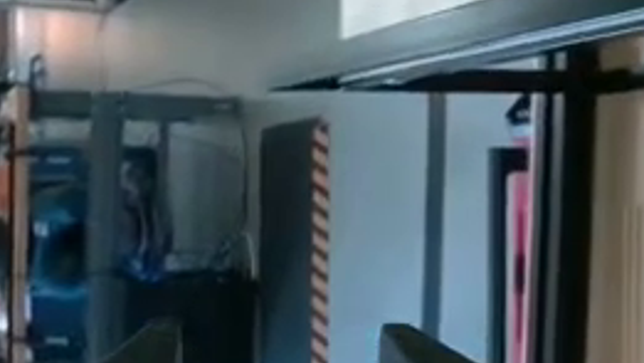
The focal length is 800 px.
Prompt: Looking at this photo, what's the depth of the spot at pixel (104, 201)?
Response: 3.04 metres

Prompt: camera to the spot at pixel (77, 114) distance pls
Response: 3.11 metres

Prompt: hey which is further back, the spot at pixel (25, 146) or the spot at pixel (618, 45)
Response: The spot at pixel (25, 146)

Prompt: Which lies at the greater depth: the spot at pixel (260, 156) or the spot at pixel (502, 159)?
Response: The spot at pixel (260, 156)

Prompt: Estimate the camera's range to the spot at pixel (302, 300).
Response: 2.70 metres

